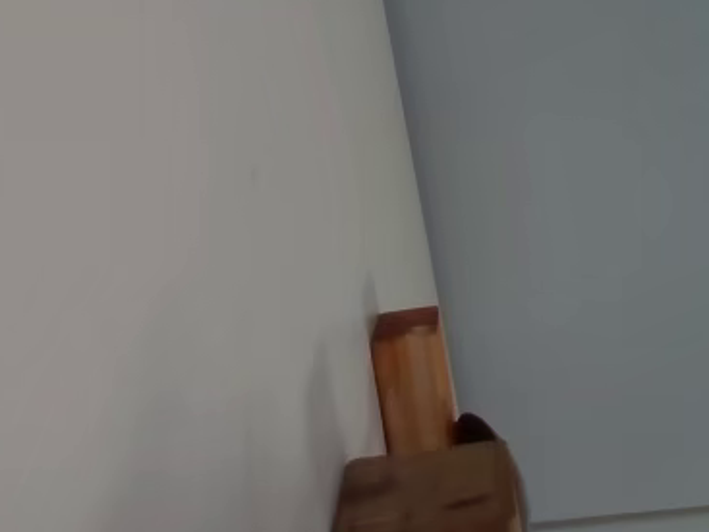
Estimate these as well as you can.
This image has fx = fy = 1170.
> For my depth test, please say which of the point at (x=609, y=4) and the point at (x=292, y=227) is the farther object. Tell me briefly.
The point at (x=609, y=4), I'd say.
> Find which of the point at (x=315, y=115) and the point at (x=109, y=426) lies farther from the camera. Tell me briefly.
The point at (x=315, y=115), by depth.
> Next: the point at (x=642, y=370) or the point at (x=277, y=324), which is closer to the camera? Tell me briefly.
That would be the point at (x=277, y=324).
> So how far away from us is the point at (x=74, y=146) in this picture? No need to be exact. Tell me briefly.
That's 10 centimeters.
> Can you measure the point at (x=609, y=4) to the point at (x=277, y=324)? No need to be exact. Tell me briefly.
About 39 centimeters apart.
